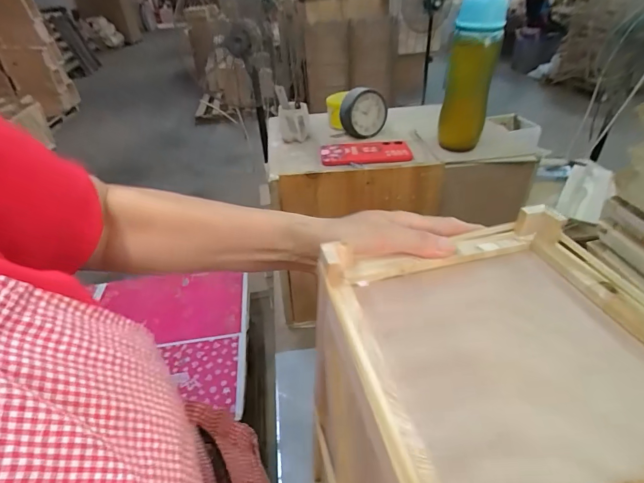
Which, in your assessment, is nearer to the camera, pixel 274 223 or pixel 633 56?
pixel 274 223

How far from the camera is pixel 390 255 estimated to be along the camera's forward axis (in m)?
0.31

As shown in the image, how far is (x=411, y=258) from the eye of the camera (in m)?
0.31

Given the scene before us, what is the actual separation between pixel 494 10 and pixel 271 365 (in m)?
1.28

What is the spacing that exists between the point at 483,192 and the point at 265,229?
0.50 meters

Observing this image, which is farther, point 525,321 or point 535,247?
point 535,247

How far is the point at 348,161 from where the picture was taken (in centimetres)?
65.4

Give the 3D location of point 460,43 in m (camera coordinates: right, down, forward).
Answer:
(0.213, -0.304, 0.563)

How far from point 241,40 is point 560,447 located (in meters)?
1.53

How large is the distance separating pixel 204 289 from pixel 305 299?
68.4 centimetres

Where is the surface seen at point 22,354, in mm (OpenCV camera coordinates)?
(-127, 48, 155)

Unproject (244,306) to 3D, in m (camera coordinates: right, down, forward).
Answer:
(-0.253, 0.212, 1.202)

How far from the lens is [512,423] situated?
0.21m

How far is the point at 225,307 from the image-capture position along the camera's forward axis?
122.3cm

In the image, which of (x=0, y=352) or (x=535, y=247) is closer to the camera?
(x=0, y=352)

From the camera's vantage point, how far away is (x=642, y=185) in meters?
0.43

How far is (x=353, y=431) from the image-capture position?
1.110 feet

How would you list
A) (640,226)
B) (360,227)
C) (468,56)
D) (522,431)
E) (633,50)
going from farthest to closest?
(633,50) > (468,56) > (640,226) > (360,227) > (522,431)

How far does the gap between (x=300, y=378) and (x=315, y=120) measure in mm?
564

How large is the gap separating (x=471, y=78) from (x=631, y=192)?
11.76 inches

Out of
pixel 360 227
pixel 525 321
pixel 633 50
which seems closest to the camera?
pixel 525 321

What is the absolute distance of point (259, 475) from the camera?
427mm

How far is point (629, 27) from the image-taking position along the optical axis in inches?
54.52
